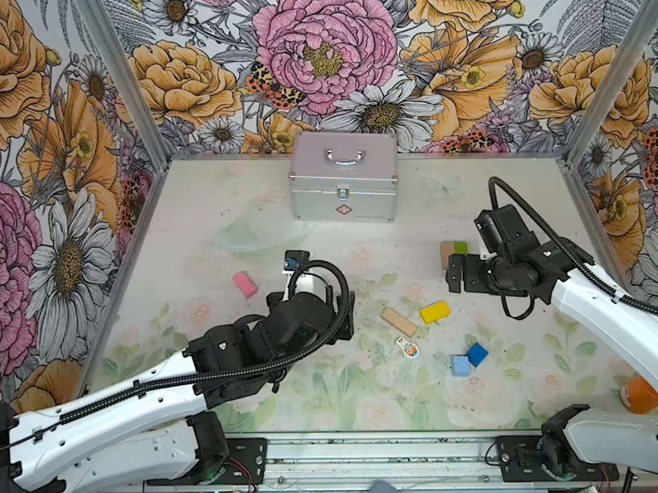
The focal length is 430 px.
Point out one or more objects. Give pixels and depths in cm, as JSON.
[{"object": "natural wood block numbered", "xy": [402, 323], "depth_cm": 91.3}, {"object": "dark blue wood cube", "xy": [476, 353], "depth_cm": 86.0}, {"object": "yellow wood block", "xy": [438, 311], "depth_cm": 93.6}, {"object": "aluminium front rail", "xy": [458, 476], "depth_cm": 74.8}, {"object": "small orange white toy", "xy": [410, 349], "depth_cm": 87.0}]
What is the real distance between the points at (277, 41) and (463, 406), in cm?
87.0
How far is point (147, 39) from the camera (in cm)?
99.8
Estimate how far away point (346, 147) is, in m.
1.024
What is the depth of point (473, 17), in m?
0.966
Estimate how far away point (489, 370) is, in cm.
85.5
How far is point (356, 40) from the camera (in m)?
1.005
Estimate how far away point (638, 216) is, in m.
1.009
